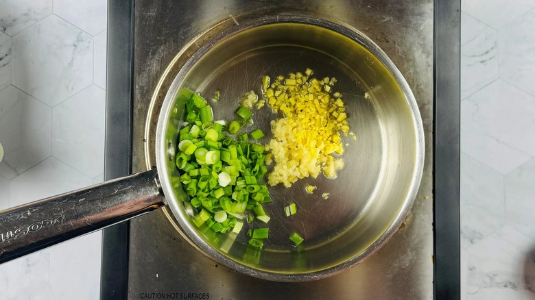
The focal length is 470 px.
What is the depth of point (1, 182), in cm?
43.5
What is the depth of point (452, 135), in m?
0.390
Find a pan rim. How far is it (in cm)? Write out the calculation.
Location: (390, 69)
Endpoints: (168, 203), (411, 94)
Span in the image = sqrt((411 - 168)^2 + (203 - 94)^2) = 266 px
Physical span ≈ 19.8 cm
Depth = focal length * physical span / span in the image = 470 * 19.8 / 266 = 35.0 cm
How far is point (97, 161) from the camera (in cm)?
42.9
